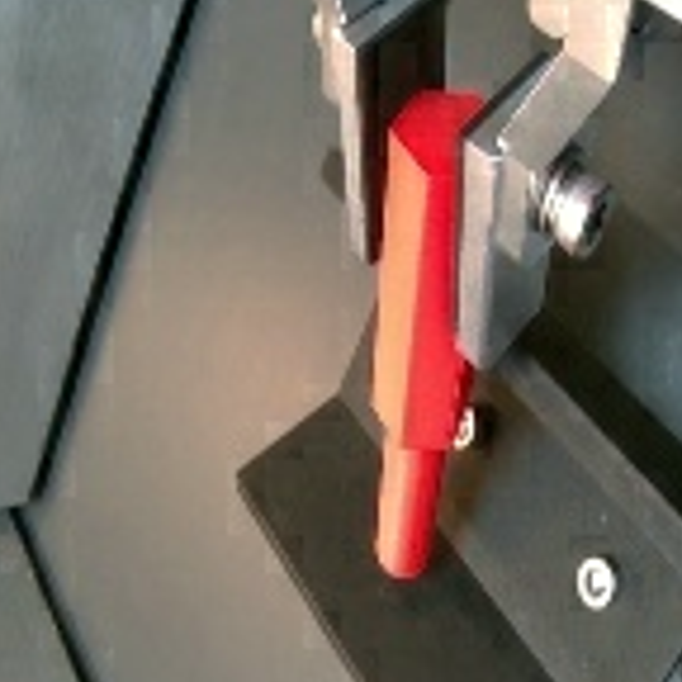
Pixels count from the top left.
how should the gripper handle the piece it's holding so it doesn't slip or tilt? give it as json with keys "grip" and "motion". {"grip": "firm and even on the flat sides", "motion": "slow and steady, keeping it upright"}
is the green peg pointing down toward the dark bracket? the peg is actually red, not green, though it does point down toward the dark bracket.
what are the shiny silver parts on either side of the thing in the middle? metal gripper fingers
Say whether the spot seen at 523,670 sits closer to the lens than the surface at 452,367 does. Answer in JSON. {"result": false}
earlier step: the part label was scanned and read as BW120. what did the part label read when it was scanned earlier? BW120
